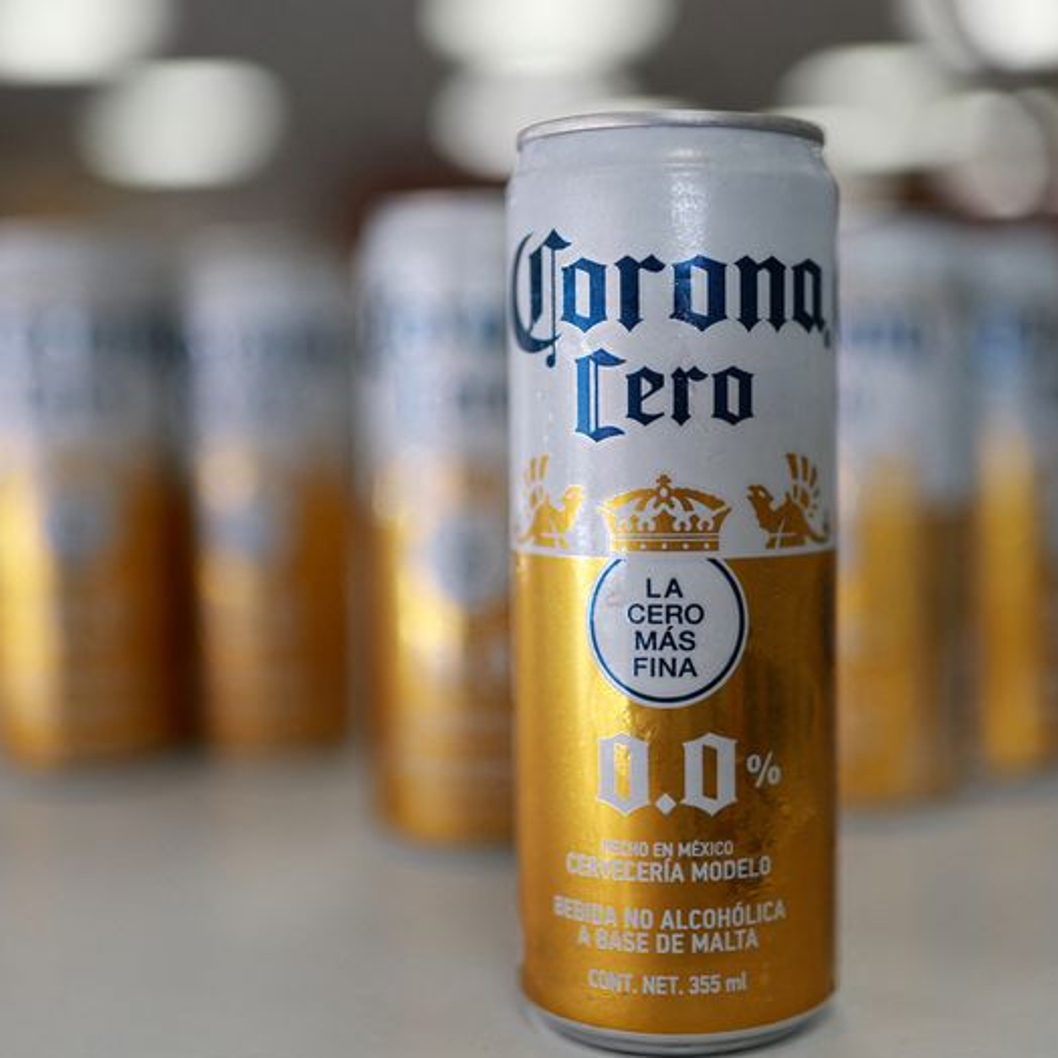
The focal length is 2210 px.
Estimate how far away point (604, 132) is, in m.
0.376
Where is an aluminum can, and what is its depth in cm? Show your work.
Pixel: (677, 580)
Edge pixels: (677, 112), (677, 1048)
Apparent size = 1048 - 112 = 936 px
Real size ~ 16.2 cm
Distance = focal length * real size / apparent size = 2210 * 16.2 / 936 = 38.2 cm
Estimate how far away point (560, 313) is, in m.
0.385
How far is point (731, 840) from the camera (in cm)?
38.4
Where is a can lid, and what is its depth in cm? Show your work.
Pixel: (675, 122)
Edge pixels: (517, 138), (816, 126)
Apparent size = sqrt((816 - 517)**2 + (138 - 126)**2) = 299 px
Real size ~ 5.1 cm
Distance = focal length * real size / apparent size = 2210 * 5.1 / 299 = 37.7 cm
